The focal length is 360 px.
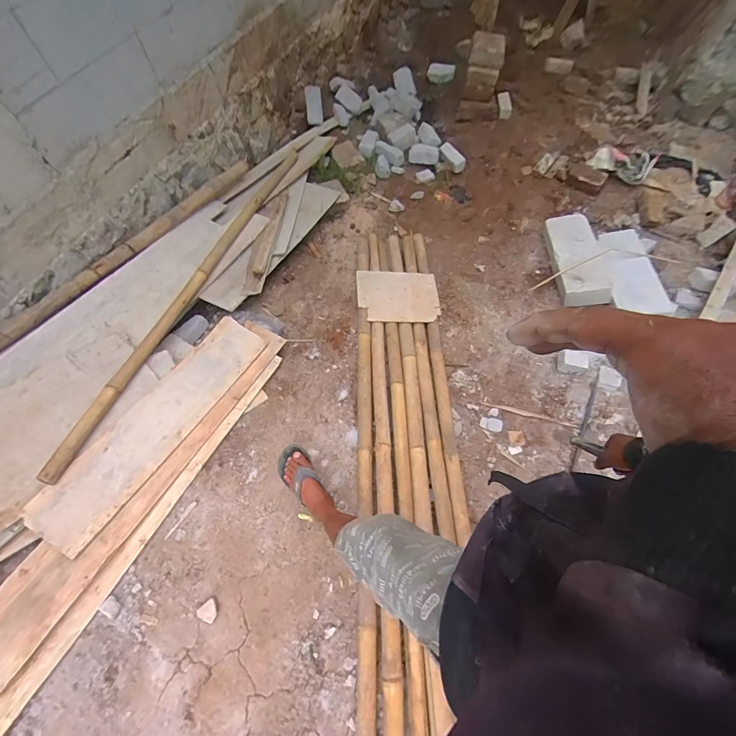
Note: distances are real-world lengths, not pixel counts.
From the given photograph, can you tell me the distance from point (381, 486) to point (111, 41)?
1875 millimetres

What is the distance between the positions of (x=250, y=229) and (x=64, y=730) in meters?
1.836

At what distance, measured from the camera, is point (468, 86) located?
230.3 centimetres

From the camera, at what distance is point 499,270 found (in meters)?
1.872

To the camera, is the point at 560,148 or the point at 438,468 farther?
the point at 560,148

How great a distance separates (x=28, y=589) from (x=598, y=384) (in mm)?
1997

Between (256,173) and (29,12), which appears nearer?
(29,12)

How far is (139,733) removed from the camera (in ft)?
2.930

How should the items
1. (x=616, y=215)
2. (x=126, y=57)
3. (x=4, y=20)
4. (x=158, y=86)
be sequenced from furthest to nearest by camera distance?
(x=616, y=215)
(x=158, y=86)
(x=126, y=57)
(x=4, y=20)

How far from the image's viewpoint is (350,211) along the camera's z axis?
81.71 inches

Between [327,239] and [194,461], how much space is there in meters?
1.332

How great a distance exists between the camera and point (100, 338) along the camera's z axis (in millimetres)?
1333

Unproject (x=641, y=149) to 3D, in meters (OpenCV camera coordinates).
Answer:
(1.615, -1.293, 2.145)

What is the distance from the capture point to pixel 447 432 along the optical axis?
1352mm

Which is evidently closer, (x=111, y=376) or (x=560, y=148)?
(x=111, y=376)

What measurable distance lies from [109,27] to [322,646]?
2.181 meters

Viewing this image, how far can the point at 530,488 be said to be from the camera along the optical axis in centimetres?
50.3

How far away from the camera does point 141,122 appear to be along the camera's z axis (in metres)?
1.526

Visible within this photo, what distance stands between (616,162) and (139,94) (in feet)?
7.894

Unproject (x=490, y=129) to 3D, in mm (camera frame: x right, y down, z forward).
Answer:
(760, -1482, 2250)

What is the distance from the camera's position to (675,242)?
1932mm

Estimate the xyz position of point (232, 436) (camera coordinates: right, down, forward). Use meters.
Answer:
(-0.480, 0.243, 1.283)

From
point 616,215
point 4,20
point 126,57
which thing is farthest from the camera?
point 616,215
